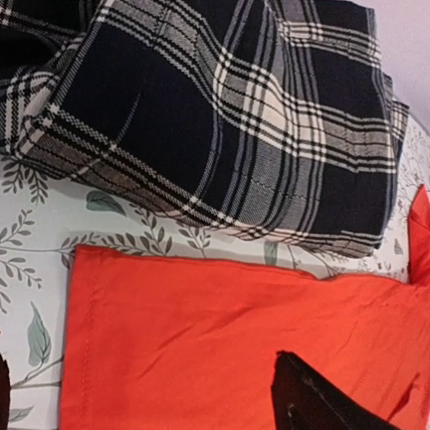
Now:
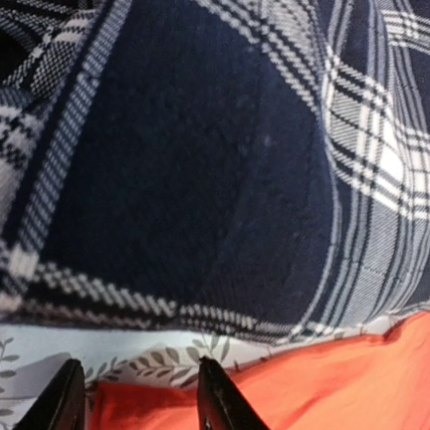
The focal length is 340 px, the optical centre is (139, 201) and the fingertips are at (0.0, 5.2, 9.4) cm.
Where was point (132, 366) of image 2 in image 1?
[103, 240]
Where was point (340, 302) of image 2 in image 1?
[236, 200]
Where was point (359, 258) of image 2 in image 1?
[248, 173]
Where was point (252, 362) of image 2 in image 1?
[189, 257]
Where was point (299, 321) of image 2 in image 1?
[193, 192]
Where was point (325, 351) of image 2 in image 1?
[254, 267]
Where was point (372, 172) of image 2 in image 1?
[256, 121]
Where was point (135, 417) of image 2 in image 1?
[99, 261]
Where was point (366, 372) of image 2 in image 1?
[300, 301]
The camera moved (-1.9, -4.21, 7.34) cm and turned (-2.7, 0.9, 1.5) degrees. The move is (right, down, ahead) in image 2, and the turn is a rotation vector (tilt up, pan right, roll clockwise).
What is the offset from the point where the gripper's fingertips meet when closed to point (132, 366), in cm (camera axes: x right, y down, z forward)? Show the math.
Same point in image 1: (103, 240)
Lens distortion: too large to triangulate
Depth by eye ≈ 10.4 cm
Right of the camera ≈ -0.2 cm
Down from the camera ≈ 5.5 cm
From the fingertips = (right, down, depth) − fingertips = (-0.2, 5.5, 10.4) − (0.0, 5.2, 9.4) = (-0.2, 0.3, 1.0) cm
If I closed now, would that point be between the fingertips? maybe
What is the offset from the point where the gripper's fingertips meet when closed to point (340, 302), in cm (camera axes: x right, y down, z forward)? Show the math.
Same point in image 1: (236, 200)
Lens distortion: too large to triangulate
Depth by eye ≈ 9.3 cm
Right of the camera ≈ 6.5 cm
Down from the camera ≈ 3.2 cm
From the fingertips = (right, down, depth) − fingertips = (6.5, 3.2, 9.3) − (0.0, 5.2, 9.4) = (6.5, -2.0, -0.1) cm
If I closed now, would that point be between the fingertips? no
